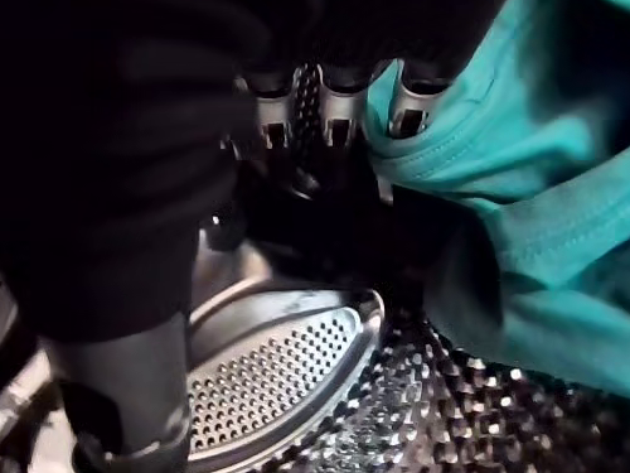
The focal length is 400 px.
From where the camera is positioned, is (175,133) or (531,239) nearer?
(175,133)

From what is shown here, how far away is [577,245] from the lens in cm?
12.3

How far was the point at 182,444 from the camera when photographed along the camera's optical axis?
0.09 meters

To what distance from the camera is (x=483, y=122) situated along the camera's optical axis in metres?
0.13

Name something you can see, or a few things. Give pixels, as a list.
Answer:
- perforated drum (439, 464)
- drum paddle (276, 389)

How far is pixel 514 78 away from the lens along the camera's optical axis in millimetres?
139

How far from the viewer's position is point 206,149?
62mm

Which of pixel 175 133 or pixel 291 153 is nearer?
pixel 175 133

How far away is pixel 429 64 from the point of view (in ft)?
0.33

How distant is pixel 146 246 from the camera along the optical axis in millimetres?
59

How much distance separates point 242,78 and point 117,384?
2.58 inches

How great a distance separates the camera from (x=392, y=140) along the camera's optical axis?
0.14 metres

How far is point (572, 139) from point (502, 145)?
0.062ft

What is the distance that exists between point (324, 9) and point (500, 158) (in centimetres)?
8.7

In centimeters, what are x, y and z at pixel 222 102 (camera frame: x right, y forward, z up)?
(-1.4, 6.2, 2.0)

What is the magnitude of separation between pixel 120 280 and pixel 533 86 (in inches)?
5.53

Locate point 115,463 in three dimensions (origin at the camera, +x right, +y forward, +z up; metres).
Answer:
(-0.046, 0.084, -0.052)

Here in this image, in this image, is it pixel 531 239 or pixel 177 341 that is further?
pixel 531 239
